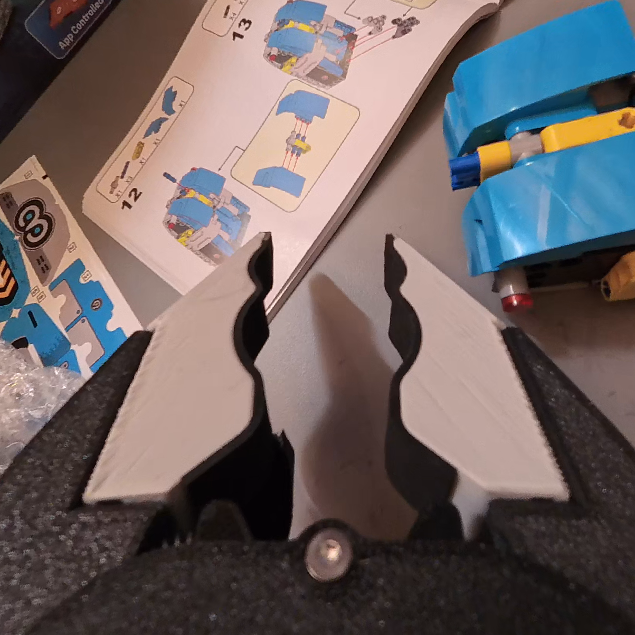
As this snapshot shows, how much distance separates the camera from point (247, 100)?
0.190m

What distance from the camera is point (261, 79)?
0.616ft

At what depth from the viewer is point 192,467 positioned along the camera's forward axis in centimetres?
6.8

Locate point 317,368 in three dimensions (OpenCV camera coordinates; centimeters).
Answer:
(0.0, 1.8, 16.1)

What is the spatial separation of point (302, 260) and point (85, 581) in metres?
0.128

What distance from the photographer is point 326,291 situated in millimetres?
167

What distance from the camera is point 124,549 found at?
2.34 inches

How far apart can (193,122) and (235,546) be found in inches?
7.74

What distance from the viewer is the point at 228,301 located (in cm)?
10.2

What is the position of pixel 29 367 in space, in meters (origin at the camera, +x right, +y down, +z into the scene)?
(-0.115, 0.018, 0.177)

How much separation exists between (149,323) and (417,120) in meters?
0.145

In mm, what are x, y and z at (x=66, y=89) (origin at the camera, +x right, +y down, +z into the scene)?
(-152, -139, 250)

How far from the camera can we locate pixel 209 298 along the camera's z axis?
10.3 centimetres

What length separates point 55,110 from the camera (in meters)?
0.248

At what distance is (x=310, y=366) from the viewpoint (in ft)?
0.532
